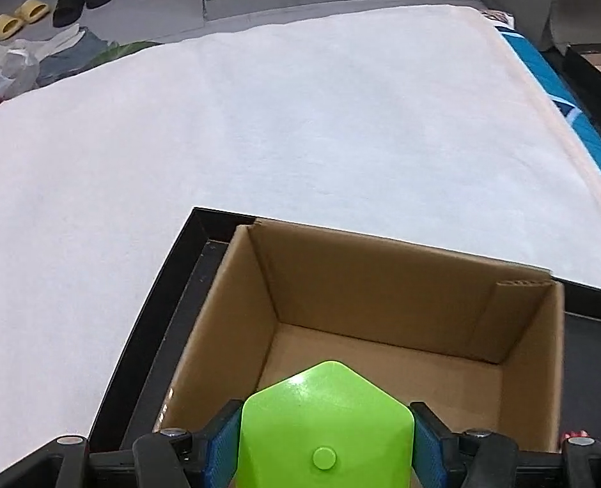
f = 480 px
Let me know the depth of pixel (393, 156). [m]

0.387

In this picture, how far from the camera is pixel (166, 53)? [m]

0.498

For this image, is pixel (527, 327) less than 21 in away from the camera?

yes

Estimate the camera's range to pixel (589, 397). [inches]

10.1

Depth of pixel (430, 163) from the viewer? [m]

0.379

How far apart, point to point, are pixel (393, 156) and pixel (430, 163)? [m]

0.031

